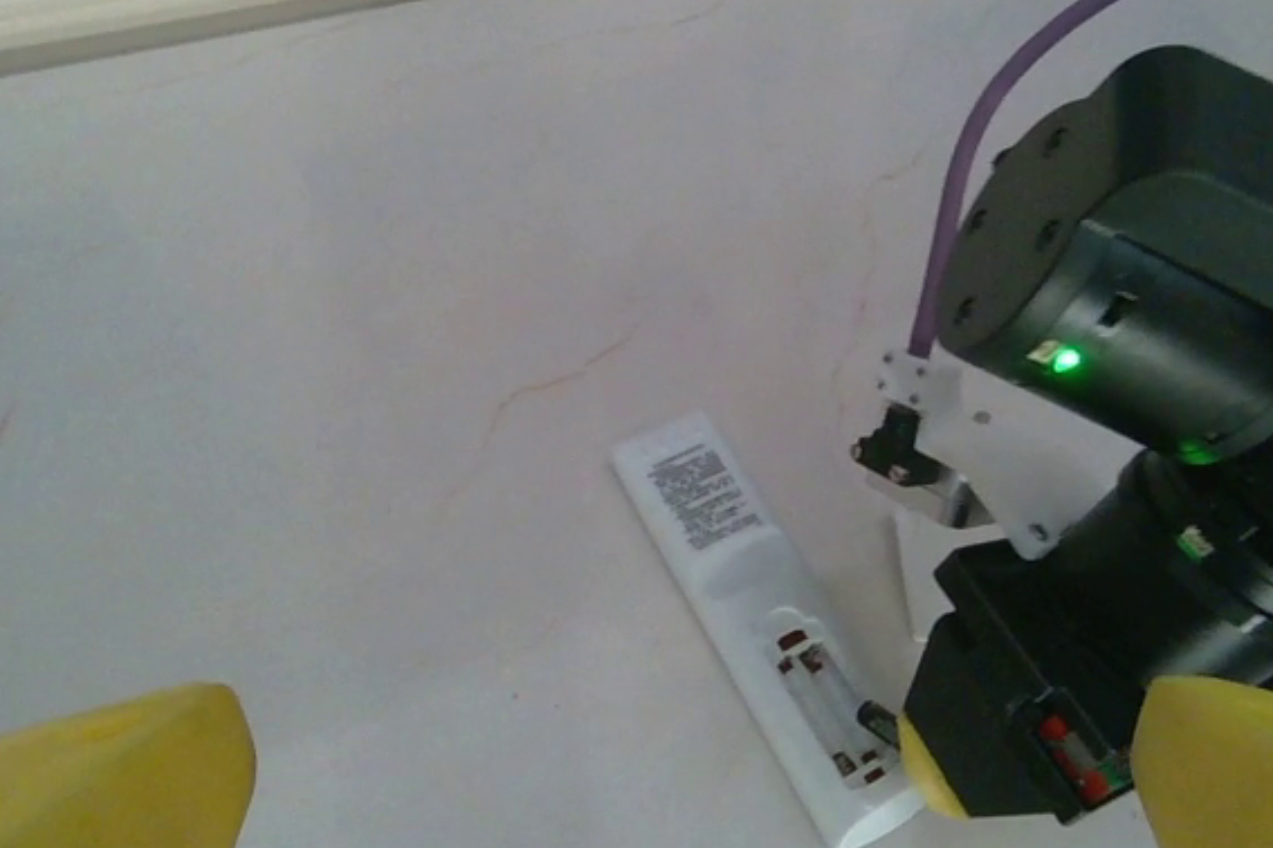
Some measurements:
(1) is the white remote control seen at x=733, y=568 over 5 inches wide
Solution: No
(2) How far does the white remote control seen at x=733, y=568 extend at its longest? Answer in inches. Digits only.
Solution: 7.2
